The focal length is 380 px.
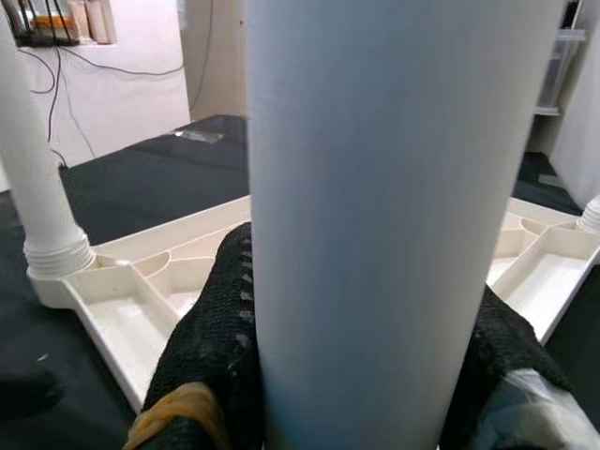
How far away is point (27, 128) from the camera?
0.965 feet

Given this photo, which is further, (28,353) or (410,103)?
(28,353)

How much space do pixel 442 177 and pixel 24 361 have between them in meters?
0.32

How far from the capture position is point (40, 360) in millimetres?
271

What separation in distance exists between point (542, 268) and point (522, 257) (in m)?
0.03

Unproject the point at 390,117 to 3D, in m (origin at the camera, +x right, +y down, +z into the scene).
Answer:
(0.013, -0.015, 0.055)

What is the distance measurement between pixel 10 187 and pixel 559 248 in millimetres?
485

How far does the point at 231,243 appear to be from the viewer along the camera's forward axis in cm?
7.5

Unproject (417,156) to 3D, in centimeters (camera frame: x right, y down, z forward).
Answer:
(1.8, -1.0, 5.7)

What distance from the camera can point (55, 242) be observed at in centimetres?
31.4

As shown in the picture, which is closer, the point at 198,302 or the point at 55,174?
the point at 198,302

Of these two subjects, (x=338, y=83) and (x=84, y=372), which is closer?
(x=338, y=83)

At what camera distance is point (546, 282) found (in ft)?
1.06

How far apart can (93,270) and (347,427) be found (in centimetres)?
31.5

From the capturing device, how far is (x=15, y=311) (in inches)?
12.48

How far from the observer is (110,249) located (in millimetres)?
351

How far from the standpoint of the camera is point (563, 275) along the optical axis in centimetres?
33.2
